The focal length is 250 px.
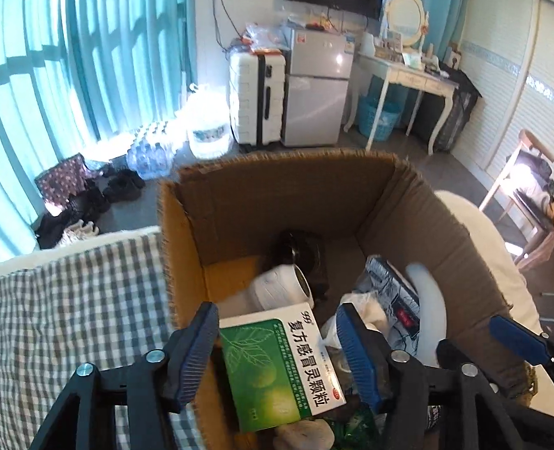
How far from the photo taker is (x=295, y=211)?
255 millimetres

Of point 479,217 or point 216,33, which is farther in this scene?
point 216,33

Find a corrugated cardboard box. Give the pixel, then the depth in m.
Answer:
[389,208], 0.263 m

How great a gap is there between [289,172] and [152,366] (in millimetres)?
179

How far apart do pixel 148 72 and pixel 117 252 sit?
167.4 cm

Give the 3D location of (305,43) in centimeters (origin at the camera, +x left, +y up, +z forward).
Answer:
(-15.9, 101.5, 113.9)

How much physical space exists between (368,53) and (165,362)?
1931 mm

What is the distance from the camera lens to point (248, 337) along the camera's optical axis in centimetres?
17.1

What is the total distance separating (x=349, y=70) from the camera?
4.307ft

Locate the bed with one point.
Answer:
(40, 311)

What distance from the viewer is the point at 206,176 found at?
0.616ft

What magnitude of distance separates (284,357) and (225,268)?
150 mm

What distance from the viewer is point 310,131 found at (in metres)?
1.583

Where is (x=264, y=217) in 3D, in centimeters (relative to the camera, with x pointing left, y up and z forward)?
(1.2, 0.7, 24.9)

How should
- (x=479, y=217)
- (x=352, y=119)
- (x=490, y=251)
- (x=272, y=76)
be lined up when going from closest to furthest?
(x=490, y=251) → (x=479, y=217) → (x=272, y=76) → (x=352, y=119)

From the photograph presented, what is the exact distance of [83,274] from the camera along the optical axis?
0.882 feet

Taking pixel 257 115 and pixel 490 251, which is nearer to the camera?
pixel 490 251

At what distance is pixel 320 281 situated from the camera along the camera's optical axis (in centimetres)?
25.8

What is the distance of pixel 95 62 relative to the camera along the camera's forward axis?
1.135m

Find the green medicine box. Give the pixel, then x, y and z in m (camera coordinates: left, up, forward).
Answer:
(276, 366), at (0.000, -0.099, 0.158)
